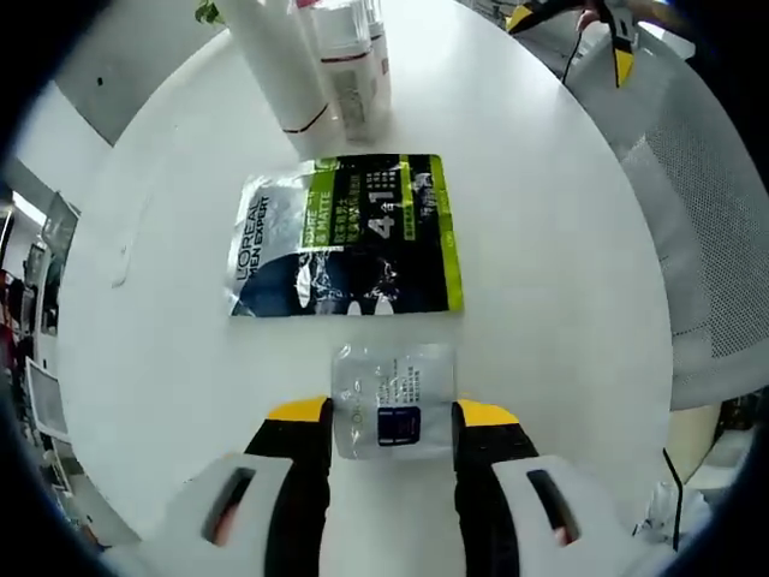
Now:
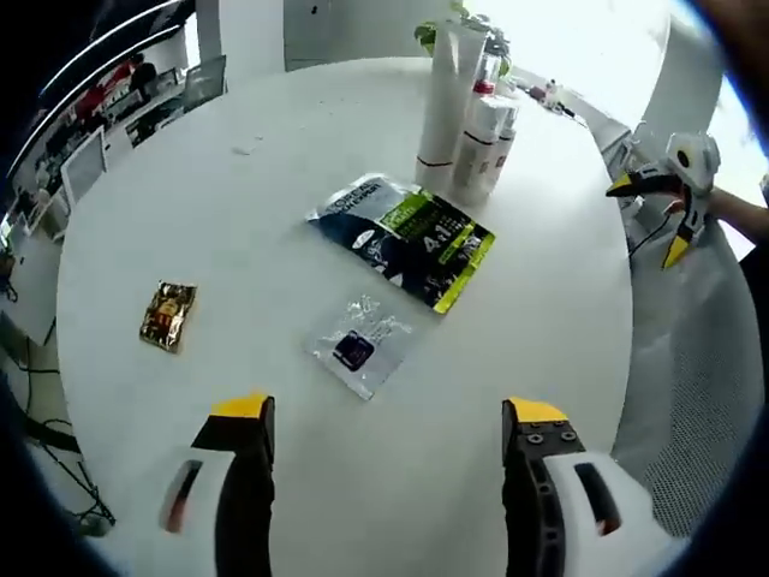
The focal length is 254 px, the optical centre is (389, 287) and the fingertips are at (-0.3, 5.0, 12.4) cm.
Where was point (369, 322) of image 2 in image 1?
[388, 382]
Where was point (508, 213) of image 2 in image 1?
[426, 113]
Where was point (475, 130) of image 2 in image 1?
[332, 50]
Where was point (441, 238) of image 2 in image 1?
[387, 208]
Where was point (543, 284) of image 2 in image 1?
[521, 173]
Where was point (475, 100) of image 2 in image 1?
[309, 15]
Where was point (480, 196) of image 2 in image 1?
[381, 119]
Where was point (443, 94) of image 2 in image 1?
[264, 36]
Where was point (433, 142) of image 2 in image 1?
[289, 99]
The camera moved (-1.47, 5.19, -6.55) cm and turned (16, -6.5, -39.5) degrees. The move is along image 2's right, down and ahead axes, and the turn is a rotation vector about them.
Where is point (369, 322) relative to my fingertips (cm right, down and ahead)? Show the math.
Same point in image 1: (388, 382)
Lens distortion: small
Corrected for the turn = (388, 382) rotated by (-16, 6.5, 39.5) degrees = (322, 450)
Parallax in y = 450 - 322 = 128 px
Pixels from centre = 450 - 287 = 163 px
Depth = (focal length × move down - pixels from centre × move ahead) / parallax = (254 × 5.19 - 163 × (-6.55)) / 128 = (1318.26 - (-1067.65)) / 128 = 2385.91 / 128 = 18.6 cm
Right of the camera = (x - centre x) × depth / focal length = (369 - 389) × 18.6 / 254 = -1.5 cm
Down from the camera = (y - centre y) × depth / focal length = (322 - 287) × 18.6 / 254 = 2.6 cm
Offset = (right, down, depth) - fingertips = (-1.5, 2.6, 18.6) - (-0.3, 5.0, 12.4) = (-1.2, -2.4, 6.2) cm
Between the fingers? no
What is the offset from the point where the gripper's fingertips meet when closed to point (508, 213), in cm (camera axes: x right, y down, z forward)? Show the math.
Same point in image 1: (426, 113)
Lens distortion: too large to triangulate
Depth by eye ≈ 26.7 cm
Right of the camera ≈ 14.1 cm
Down from the camera ≈ -8.8 cm
Offset = (right, down, depth) - fingertips = (14.1, -8.8, 26.7) - (-0.3, 5.0, 12.4) = (14.4, -13.8, 14.3) cm
Between the fingers? no
